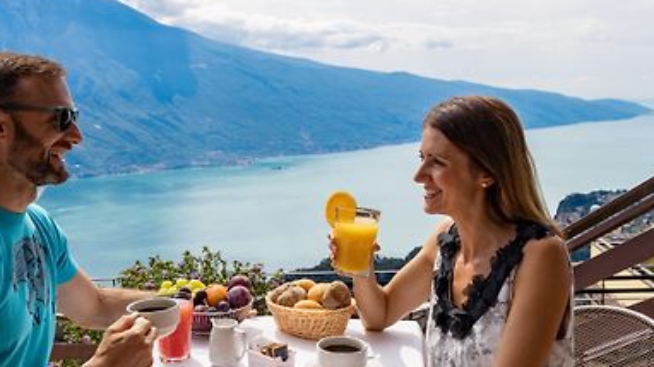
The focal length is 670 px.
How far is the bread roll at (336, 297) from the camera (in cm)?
166.2
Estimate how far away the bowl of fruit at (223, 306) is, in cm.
174.8
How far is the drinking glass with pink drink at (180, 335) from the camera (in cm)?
154.8
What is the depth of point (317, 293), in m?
1.70
